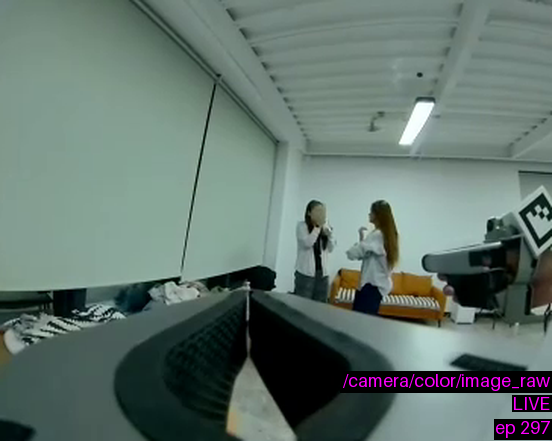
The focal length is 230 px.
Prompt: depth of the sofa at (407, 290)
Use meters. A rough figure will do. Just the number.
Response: 3.7

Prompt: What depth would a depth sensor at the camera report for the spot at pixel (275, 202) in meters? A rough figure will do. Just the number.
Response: 3.5

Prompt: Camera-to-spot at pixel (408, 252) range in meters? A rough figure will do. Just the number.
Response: 3.8

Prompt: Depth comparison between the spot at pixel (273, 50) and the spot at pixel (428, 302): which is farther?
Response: spot at pixel (428, 302)

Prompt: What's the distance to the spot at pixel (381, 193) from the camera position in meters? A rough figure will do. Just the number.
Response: 4.0

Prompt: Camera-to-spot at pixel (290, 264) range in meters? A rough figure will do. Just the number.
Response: 4.1

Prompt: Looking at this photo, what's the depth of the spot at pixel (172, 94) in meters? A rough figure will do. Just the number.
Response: 1.4

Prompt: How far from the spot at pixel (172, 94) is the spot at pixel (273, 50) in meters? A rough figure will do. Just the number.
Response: 1.2

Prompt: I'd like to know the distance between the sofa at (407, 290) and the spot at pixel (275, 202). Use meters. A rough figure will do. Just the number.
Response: 2.7

